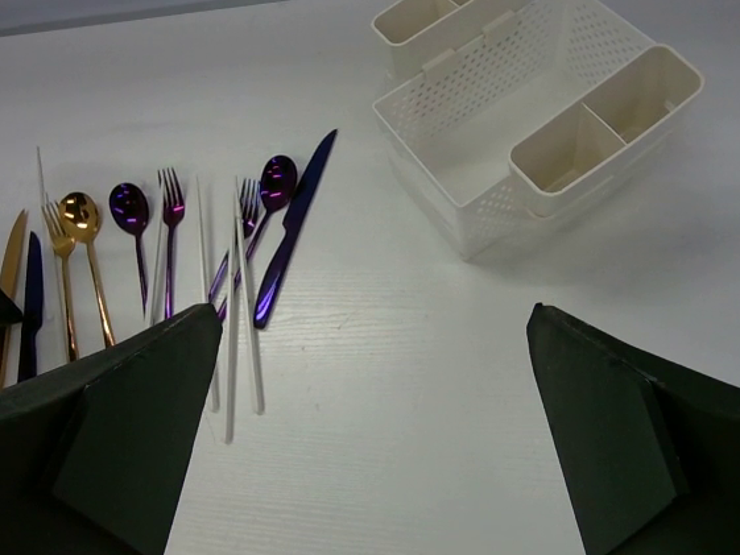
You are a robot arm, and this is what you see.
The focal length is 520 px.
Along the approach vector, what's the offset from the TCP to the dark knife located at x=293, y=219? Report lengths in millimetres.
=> About 262 mm, forward only.
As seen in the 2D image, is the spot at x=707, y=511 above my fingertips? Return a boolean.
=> False.
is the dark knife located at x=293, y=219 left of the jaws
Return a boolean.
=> True
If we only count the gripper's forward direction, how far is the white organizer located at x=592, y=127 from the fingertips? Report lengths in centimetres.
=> 19.7 cm or so.
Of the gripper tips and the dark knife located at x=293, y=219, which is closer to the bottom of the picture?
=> The gripper tips are nearer the bottom of the picture than the dark knife located at x=293, y=219.
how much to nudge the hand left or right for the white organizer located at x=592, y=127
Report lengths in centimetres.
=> Best guess: 14.4 cm right.
